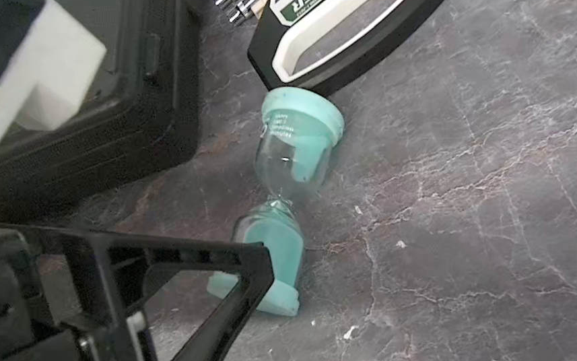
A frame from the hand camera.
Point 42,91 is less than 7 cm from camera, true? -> no
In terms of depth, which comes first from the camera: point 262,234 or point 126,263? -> Point 126,263 is the nearer one.
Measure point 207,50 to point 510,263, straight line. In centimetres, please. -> Straight line: 24.9 cm.
